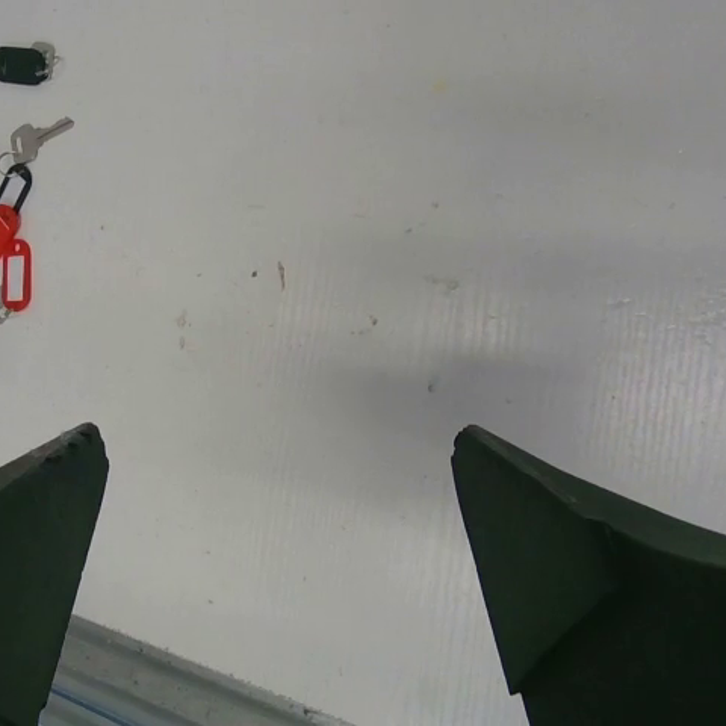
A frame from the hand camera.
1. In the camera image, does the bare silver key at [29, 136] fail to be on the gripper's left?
no
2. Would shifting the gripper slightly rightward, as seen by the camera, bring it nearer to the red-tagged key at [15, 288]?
no
